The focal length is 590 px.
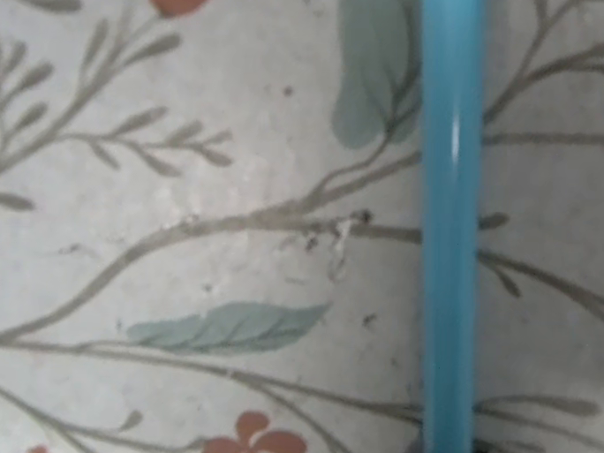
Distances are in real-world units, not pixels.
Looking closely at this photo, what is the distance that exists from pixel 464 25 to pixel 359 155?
0.021 m

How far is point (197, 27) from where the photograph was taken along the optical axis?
7.5 centimetres

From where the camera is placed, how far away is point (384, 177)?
0.252 ft

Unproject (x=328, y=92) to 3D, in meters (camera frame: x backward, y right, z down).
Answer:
(-0.074, 0.004, -0.016)

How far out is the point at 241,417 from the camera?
9.9 centimetres

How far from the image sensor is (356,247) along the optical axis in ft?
0.269

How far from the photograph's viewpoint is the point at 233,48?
7.5 cm

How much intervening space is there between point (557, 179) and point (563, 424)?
0.038m

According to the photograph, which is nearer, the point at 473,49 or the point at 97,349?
the point at 473,49

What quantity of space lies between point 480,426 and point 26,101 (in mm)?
75

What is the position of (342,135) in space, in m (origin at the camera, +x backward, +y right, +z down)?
(-0.076, 0.005, -0.011)

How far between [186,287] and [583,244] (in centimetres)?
5.5

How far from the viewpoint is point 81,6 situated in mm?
77

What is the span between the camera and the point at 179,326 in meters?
0.094

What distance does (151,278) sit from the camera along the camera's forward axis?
0.092 metres

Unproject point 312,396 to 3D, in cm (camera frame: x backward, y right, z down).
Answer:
(-9.4, 0.3, 2.3)

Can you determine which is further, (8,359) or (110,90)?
(8,359)

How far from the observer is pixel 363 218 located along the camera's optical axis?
8.0cm

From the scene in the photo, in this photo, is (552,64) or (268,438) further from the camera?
(268,438)
